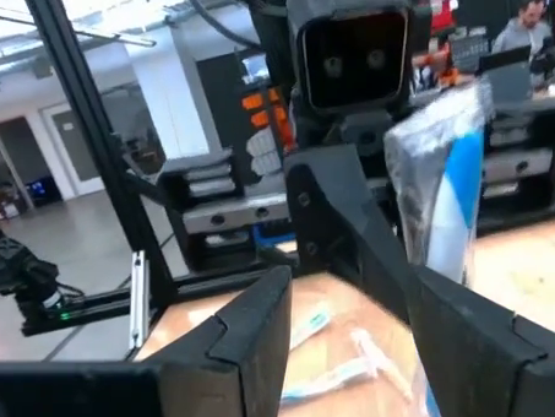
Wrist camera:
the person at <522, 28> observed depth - 3.26m.
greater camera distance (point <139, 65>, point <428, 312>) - Point <139, 65>.
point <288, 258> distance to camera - 0.63m.
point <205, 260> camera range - 0.19m.
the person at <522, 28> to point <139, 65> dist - 4.29m.
